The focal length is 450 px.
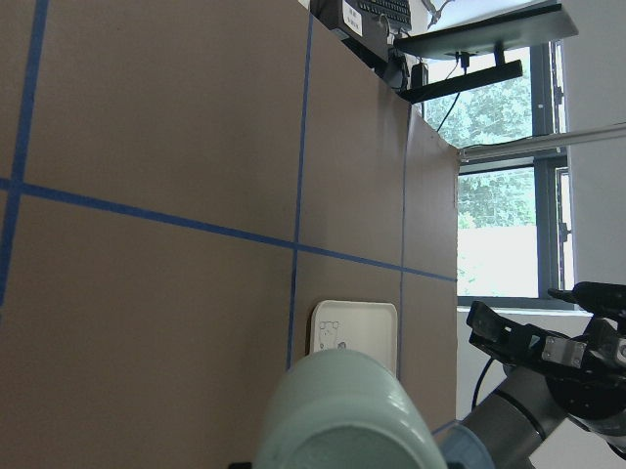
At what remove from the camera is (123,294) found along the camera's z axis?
18.13 inches

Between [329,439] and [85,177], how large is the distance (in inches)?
14.86

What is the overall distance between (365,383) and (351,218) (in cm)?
68.1

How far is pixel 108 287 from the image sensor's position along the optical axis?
44.7 centimetres

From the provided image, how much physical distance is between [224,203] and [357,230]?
34.3 cm

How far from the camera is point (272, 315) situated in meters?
0.648

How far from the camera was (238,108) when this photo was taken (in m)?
0.606

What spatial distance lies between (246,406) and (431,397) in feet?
2.267

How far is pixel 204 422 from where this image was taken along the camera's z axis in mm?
541

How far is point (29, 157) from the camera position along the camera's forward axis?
39.2 cm

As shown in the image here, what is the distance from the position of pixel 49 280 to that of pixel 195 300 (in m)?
0.167

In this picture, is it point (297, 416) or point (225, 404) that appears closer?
point (297, 416)

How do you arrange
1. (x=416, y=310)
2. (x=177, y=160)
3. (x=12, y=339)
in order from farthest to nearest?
1. (x=416, y=310)
2. (x=177, y=160)
3. (x=12, y=339)

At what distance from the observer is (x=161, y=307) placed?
49.7 centimetres

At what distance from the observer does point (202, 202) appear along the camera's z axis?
550 mm

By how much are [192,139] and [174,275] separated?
0.533 ft

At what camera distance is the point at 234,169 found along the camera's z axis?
59.5 centimetres

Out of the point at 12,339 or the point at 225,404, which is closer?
the point at 12,339

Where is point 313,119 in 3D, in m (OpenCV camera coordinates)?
(0.001, -0.193, 0.750)

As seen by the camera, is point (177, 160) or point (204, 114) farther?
point (204, 114)

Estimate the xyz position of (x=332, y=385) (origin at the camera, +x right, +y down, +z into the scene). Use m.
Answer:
(0.007, 0.055, 0.167)

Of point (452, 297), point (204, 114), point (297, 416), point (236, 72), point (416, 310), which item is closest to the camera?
point (297, 416)

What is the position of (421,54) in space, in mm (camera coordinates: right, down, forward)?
(249, -421, 1047)
